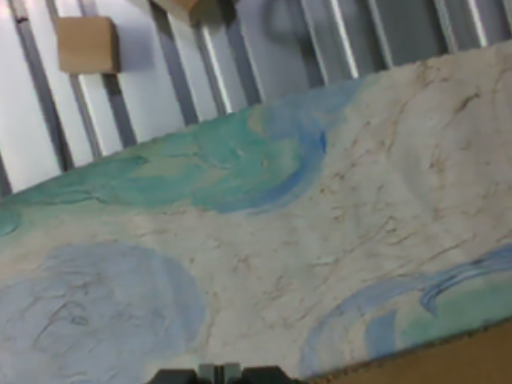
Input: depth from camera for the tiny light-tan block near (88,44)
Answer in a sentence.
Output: In this image, the depth of the tiny light-tan block near (88,44) is roughly 42 cm.
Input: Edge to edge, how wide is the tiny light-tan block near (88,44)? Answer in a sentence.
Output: Measured across, the tiny light-tan block near (88,44) comes to 3 cm.
